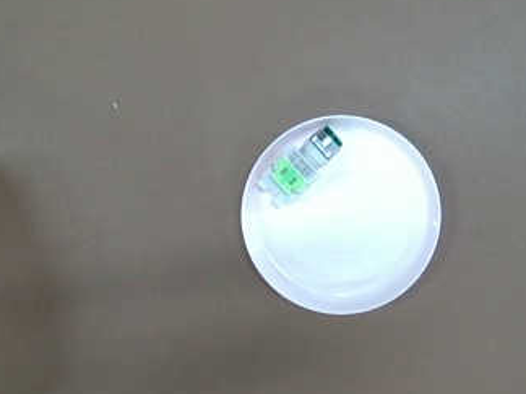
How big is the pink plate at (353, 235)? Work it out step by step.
Physical size: about 18.6 cm
Opposite edges: (270, 286), (411, 145)
Size in pixels = sqrt((411 - 270)^2 + (286 - 145)^2) = 199 px
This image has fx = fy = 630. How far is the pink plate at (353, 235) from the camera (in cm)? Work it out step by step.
Depth = focal length * physical size / size in pixels = 630 * 18.6 / 199 = 58.9 cm
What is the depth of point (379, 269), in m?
0.601
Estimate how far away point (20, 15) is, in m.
0.592
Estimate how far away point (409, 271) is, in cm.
59.2
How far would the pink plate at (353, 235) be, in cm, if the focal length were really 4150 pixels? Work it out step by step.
Depth = focal length * physical size / size in pixels = 4150 * 18.6 / 199 = 387.9 cm
